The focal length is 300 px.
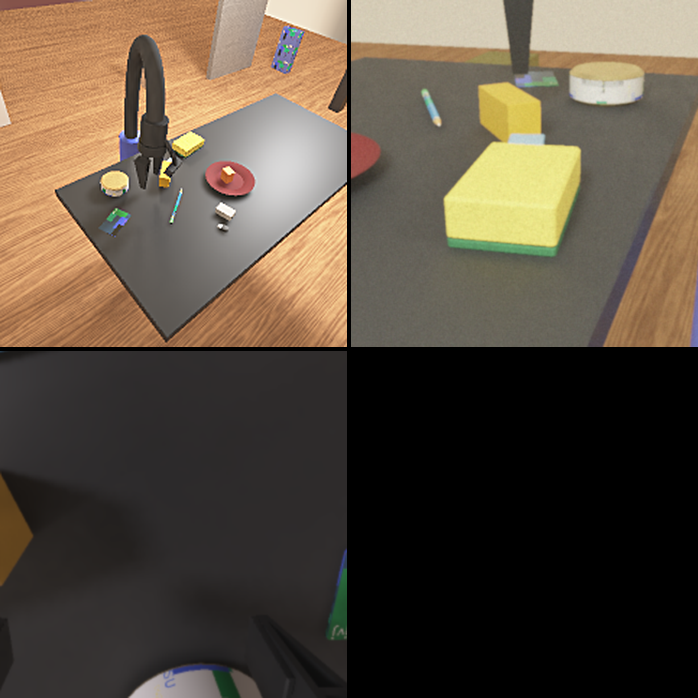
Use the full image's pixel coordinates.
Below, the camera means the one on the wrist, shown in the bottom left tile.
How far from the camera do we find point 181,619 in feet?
0.512

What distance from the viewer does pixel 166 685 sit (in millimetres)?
153

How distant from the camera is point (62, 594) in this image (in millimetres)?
139

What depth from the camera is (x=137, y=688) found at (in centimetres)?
16.2

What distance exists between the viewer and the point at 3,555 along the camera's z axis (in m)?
0.096
